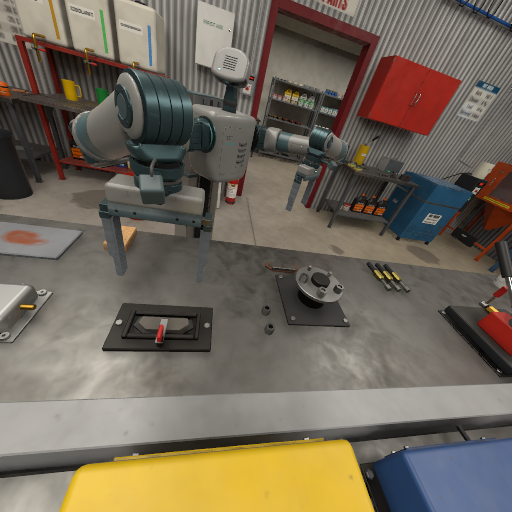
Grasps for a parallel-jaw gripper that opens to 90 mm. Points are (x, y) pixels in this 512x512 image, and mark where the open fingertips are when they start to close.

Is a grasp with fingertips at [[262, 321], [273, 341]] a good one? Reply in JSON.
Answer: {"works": true}

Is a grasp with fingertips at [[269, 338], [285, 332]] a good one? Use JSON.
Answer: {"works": false, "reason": "slips"}

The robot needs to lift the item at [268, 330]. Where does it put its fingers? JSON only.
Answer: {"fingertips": [[261, 326], [277, 335]]}

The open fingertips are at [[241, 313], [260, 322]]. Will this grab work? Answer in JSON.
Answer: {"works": false, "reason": "misses"}

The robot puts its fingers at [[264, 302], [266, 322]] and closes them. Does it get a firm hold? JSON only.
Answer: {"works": true}

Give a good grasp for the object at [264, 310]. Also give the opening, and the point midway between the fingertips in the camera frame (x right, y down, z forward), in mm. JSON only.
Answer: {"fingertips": [[258, 308], [273, 315]], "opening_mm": 46, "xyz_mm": [28, 161, 617]}

